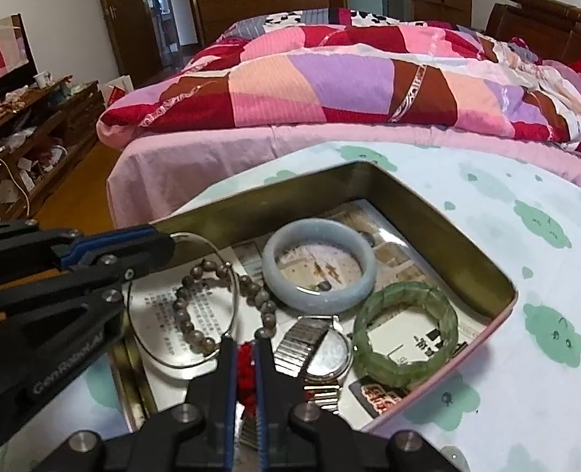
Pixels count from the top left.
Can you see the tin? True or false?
true

